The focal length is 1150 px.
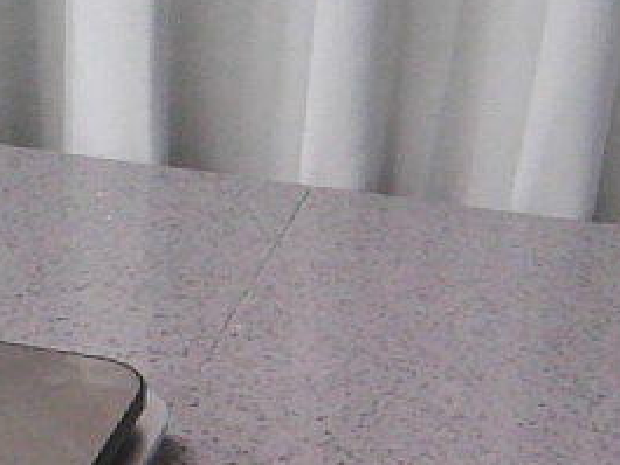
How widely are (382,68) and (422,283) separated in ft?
0.551

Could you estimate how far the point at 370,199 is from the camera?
70.4 centimetres

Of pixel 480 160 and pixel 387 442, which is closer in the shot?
pixel 387 442

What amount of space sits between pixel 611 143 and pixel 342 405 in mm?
310

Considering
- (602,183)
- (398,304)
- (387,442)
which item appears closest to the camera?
(387,442)

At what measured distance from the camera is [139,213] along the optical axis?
0.655 meters

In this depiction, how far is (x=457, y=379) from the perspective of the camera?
501mm

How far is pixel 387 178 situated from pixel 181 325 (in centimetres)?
24.5

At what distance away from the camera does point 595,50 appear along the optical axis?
67.1 centimetres

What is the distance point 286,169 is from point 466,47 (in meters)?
0.135

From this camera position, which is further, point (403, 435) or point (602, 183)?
point (602, 183)

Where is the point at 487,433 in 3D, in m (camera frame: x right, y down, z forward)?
(0.071, 0.081, 0.461)

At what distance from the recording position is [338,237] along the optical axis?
64.4cm

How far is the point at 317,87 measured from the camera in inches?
27.79

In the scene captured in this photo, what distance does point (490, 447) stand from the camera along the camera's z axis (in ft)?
1.483

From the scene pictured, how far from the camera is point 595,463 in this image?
0.447 meters

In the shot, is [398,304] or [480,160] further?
[480,160]

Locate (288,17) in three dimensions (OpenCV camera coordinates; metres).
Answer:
(-0.013, -0.131, 0.711)

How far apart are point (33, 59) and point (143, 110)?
0.095m

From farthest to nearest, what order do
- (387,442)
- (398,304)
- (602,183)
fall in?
(602,183)
(398,304)
(387,442)

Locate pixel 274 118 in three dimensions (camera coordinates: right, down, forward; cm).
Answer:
(-2.2, -7.3, 73.7)

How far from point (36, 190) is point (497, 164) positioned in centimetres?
28.0

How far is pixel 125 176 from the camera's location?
711mm
